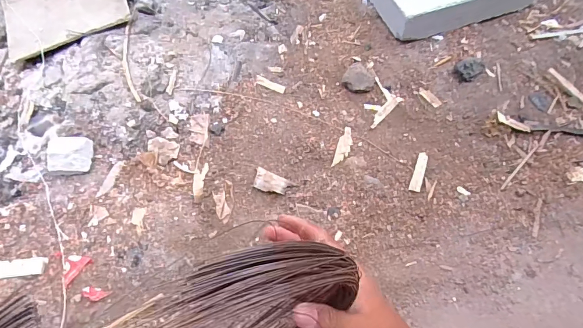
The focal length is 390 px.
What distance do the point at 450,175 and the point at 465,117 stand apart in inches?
4.77

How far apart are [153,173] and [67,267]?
7.80 inches

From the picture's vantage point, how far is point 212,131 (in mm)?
736

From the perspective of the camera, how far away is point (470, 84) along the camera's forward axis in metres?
0.76

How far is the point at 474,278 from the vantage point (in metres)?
0.63

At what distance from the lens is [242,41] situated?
83.9cm

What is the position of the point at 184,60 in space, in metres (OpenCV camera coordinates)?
(-0.224, -0.216, 0.820)

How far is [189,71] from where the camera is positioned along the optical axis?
31.83 inches

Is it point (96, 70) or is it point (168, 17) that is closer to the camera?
point (96, 70)

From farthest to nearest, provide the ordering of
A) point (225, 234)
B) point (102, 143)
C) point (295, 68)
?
point (295, 68), point (102, 143), point (225, 234)

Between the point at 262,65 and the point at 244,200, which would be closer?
the point at 244,200

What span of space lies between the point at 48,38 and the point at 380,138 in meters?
0.73

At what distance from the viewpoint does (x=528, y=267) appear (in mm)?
632

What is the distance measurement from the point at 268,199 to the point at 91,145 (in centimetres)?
34.2

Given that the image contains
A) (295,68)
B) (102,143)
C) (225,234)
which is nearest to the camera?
(225,234)

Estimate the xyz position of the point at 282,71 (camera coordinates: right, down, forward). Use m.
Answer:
(-0.018, -0.190, 0.806)

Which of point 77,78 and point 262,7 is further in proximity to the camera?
point 262,7

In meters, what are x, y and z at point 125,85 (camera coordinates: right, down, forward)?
(-0.333, -0.158, 0.791)

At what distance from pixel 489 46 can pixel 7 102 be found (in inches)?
39.20

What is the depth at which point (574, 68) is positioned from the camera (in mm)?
767

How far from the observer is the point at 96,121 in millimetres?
758

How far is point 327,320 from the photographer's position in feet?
1.06

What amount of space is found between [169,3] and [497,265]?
33.74 inches
